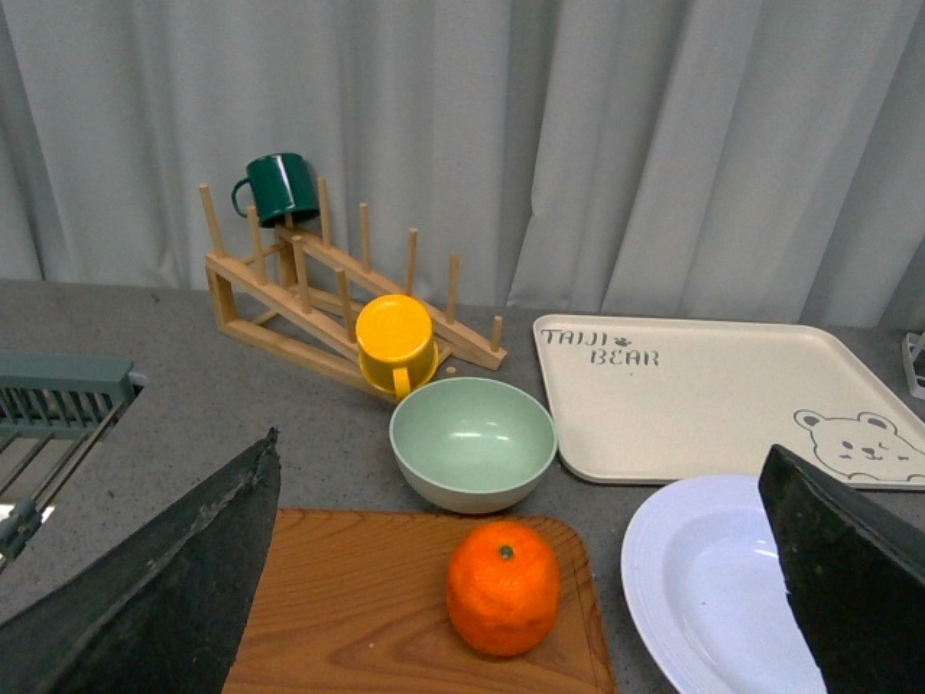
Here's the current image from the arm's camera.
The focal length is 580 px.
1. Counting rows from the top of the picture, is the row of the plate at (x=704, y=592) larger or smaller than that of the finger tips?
Larger
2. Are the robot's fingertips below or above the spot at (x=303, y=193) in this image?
Below
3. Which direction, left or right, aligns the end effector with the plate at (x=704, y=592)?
Right
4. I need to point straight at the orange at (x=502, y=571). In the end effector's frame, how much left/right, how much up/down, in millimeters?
Right: 13 mm, down: 209 mm
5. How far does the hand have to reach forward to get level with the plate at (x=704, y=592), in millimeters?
194 mm
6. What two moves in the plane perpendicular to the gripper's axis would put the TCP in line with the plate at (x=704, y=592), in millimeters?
Right: 165 mm, down: 288 mm
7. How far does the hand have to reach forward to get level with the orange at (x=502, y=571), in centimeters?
14.8 cm
